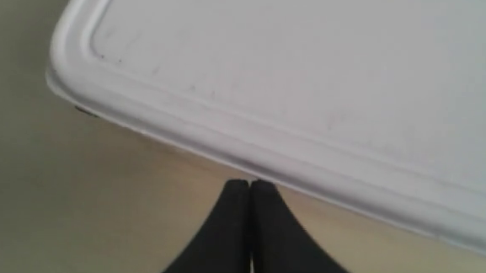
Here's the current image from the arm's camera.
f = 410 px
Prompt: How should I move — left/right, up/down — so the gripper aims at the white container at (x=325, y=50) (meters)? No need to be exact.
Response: 0.02 to the right, 0.04 up

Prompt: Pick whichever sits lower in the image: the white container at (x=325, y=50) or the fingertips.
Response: the fingertips

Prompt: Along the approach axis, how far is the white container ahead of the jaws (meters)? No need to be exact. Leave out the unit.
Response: 0.03

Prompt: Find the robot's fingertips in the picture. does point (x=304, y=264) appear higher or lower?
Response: lower

